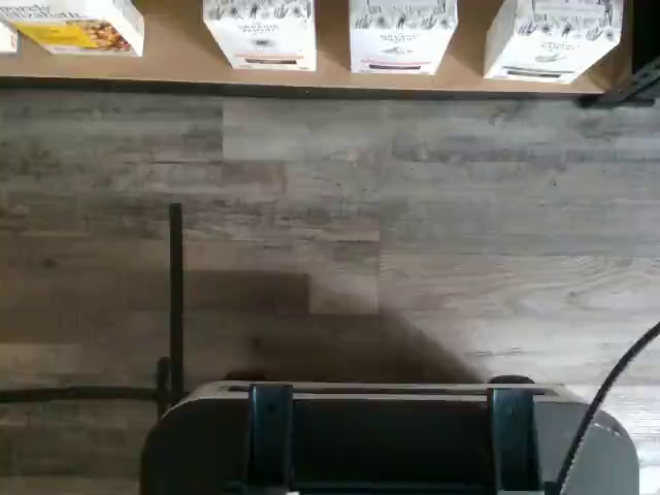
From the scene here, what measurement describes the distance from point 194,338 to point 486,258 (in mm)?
469

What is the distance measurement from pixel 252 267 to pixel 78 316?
280 mm

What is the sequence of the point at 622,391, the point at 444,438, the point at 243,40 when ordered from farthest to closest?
the point at 622,391
the point at 243,40
the point at 444,438

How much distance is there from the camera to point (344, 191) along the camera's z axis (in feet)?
3.156

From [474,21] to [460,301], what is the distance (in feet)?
1.339

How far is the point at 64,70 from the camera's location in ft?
2.975

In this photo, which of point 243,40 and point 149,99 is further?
point 149,99

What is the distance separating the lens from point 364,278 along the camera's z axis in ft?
3.149

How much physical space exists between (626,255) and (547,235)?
0.402 ft

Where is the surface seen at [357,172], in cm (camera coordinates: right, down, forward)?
(2.9, -13.4, 96.2)

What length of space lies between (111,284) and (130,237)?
7.8 centimetres

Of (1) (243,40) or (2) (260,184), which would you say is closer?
(1) (243,40)

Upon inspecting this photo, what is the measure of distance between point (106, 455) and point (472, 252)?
648 mm

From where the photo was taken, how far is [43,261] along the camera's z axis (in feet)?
3.203

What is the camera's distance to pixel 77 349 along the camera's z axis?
0.974 m

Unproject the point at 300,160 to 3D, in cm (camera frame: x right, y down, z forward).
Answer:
(-6.0, -15.3, 96.5)

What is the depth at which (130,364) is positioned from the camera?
97.3 cm

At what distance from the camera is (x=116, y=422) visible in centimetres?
97.2

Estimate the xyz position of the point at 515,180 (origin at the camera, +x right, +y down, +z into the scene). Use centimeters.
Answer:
(27.0, -11.9, 95.5)

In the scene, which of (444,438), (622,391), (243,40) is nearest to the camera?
(444,438)

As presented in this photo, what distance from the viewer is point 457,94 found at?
94.2 centimetres

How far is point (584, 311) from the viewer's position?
3.122ft
